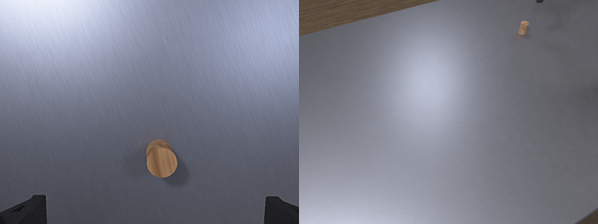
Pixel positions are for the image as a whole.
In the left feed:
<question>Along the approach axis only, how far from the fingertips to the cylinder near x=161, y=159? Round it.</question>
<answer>4 inches</answer>
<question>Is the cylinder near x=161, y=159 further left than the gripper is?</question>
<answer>Nope</answer>
